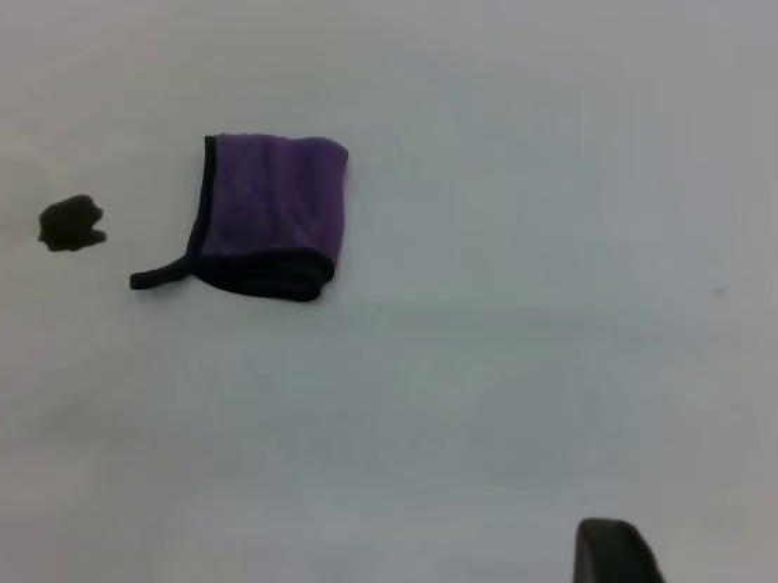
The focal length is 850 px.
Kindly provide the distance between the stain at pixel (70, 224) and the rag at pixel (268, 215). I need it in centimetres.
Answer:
14.1 cm
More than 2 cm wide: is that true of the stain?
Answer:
yes
